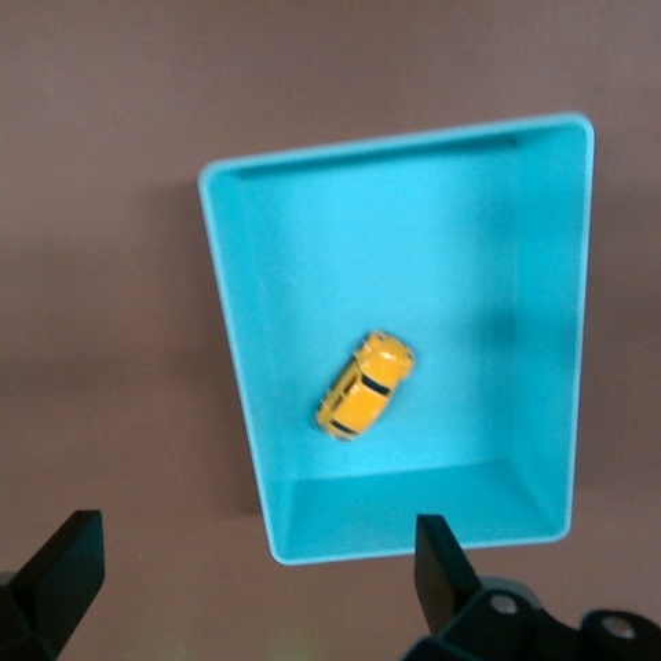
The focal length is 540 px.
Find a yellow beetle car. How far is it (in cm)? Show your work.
Pixel: (383, 361)
Endpoints: (332, 435), (398, 340)
Apparent size = sqrt((398 - 332)^2 + (435 - 340)^2) = 116 px
True size: about 10.5 cm
Distance from the camera = focal length * true size / apparent size = 540 * 10.5 / 116 = 48.9 cm
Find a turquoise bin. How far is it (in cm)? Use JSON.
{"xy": [441, 240], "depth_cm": 44.7}
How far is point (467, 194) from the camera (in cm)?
43.3
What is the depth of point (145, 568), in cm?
57.8
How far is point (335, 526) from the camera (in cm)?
47.2
